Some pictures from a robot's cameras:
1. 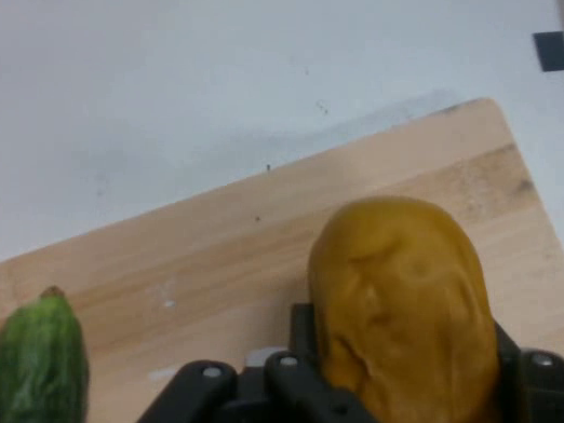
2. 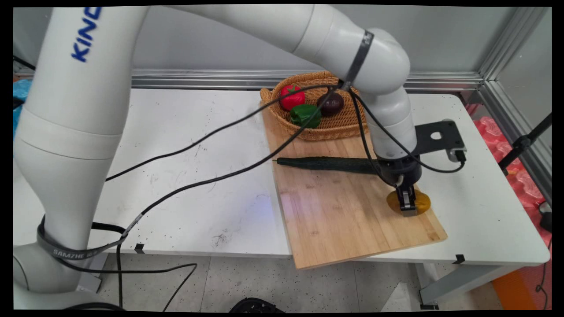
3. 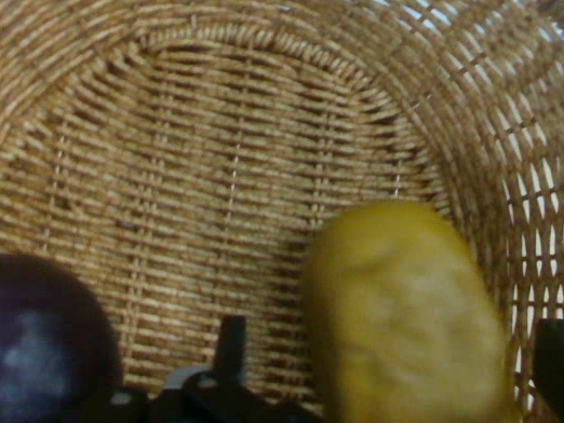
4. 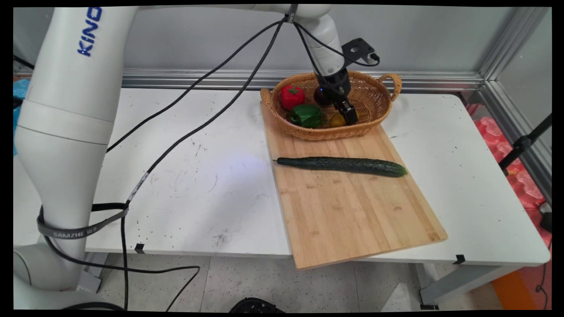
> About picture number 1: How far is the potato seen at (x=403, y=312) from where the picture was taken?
14.6 cm from the camera.
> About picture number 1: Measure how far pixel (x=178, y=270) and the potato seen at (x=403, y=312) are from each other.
It comes to 12.0 cm.
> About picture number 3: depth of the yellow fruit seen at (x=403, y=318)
It's about 18.2 cm away.
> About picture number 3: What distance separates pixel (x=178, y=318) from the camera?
23.5 cm or so.
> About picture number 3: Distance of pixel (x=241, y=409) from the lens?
Roughly 12.1 cm.
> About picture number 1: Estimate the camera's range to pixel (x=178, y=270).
About 24.7 cm from the camera.
